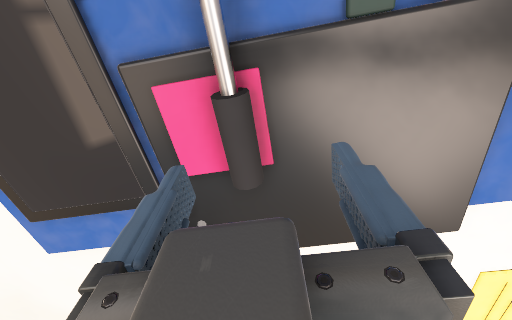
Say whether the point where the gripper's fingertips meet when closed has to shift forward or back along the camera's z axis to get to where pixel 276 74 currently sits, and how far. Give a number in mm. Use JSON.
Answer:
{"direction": "forward", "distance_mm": 118}

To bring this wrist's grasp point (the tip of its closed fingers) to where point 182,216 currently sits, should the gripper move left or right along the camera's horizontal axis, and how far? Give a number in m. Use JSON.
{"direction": "left", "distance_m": 0.046}

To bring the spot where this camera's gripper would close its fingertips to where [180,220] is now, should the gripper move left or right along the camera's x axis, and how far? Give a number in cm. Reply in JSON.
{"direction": "left", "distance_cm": 4.6}

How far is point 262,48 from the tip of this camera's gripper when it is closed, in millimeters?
168

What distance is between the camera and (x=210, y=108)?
0.291 m

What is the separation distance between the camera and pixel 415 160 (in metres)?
0.332

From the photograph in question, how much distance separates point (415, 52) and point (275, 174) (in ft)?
0.726

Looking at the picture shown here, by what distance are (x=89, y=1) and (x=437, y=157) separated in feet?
1.534

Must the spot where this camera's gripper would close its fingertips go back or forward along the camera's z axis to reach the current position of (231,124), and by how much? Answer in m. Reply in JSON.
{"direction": "forward", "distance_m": 0.100}

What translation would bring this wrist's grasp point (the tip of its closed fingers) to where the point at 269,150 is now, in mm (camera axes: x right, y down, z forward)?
(16, -21, 162)

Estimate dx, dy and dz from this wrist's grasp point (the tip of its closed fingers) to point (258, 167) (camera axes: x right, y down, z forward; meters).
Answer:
(0.001, 0.001, 0.140)

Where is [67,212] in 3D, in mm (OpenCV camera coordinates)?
(-313, 87, 392)

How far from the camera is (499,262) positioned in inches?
18.66

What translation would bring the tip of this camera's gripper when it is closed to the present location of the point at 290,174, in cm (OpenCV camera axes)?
(4.9, 1.3, 18.8)

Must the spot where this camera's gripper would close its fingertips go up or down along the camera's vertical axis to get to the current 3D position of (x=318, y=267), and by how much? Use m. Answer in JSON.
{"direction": "down", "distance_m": 0.022}

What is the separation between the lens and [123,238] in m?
0.103

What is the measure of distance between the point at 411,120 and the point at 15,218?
64.9 centimetres

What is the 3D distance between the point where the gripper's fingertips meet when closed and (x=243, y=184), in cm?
14.6

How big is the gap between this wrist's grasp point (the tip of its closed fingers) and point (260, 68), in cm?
16.1

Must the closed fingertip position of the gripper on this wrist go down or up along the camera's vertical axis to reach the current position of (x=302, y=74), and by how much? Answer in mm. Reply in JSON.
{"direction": "up", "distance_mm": 108}
